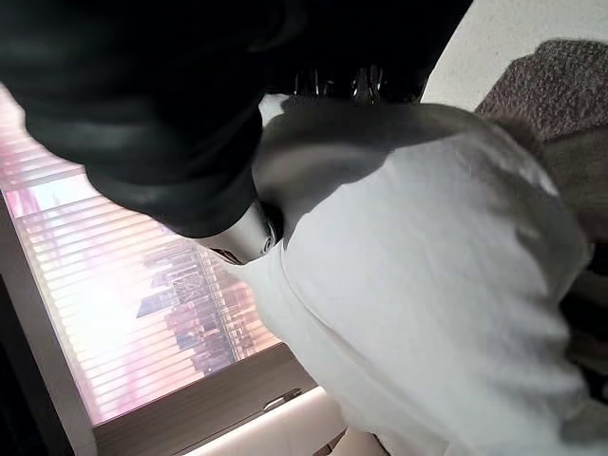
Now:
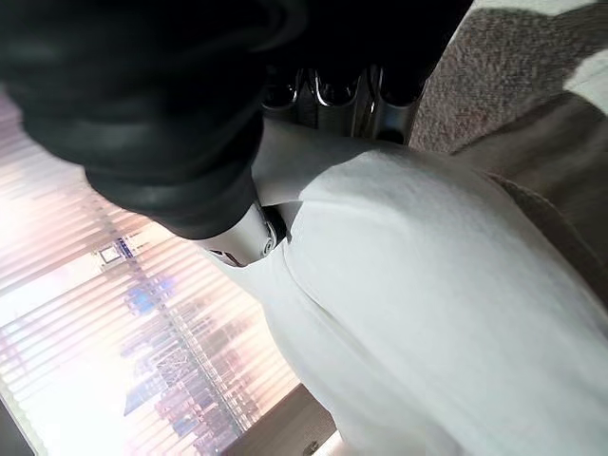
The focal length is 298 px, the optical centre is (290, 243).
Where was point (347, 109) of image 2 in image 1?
moved
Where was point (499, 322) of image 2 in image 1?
out of view
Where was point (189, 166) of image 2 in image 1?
on the gripper
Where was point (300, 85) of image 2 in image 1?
moved
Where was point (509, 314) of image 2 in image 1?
out of view
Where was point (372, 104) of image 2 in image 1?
moved
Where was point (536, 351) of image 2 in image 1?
out of view
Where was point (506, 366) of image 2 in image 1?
out of view
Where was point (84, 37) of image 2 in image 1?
on the gripper
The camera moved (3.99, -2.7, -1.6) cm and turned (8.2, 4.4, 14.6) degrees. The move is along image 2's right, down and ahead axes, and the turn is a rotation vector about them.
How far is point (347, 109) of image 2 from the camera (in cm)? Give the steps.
Match in image 1: it moved, so can't triangulate
Depth ≈ 9.2 cm
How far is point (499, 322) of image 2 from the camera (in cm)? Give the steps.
Match in image 1: out of view, so can't triangulate
Depth ≈ 8.1 cm
